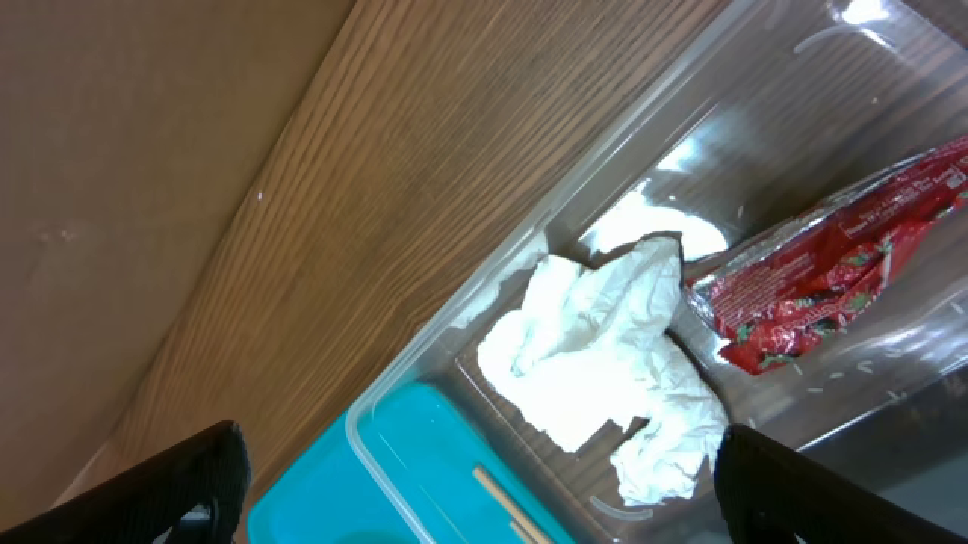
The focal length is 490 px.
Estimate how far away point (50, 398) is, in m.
0.42
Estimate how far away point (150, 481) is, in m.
0.07
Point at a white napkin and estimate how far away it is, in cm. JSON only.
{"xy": [580, 360], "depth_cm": 26.3}
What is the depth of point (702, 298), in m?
0.24
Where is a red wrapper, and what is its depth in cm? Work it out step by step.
Position in the image: (797, 281)
Edge pixels: (819, 204), (873, 299)
Apparent size = √((873 - 819)² + (299 - 204)²) = 109 px
Real size ≈ 4.4 cm
Depth = focal length · real size / apparent size = 490 · 4.4 / 109 = 19.8 cm
